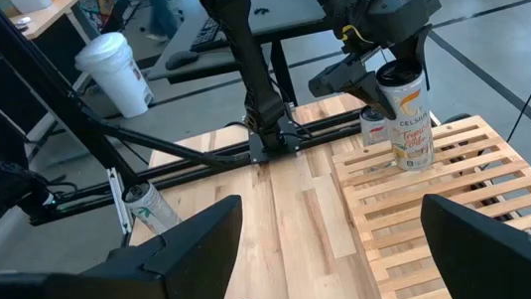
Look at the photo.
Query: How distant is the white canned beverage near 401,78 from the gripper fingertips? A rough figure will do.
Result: Around 31 cm
